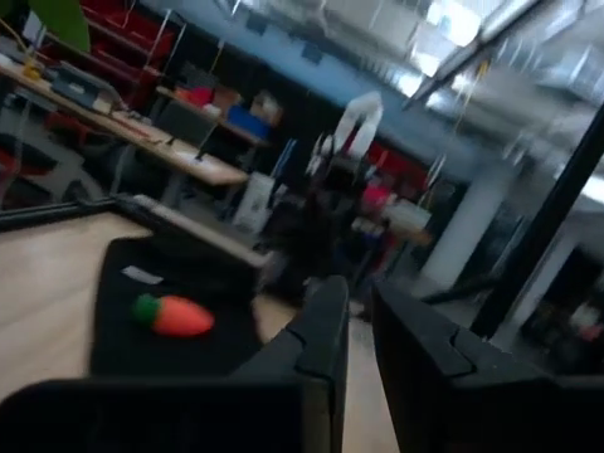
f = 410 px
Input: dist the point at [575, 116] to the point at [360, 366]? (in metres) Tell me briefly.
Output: Straight line: 4.674 meters.
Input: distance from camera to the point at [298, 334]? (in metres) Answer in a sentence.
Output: I'd estimate 0.073 meters.
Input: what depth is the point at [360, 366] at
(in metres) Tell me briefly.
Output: About 0.650 meters.
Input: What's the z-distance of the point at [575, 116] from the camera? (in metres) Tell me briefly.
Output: 4.127 meters, roughly.
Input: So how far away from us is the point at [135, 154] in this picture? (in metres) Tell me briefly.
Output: 2.631 meters or so.
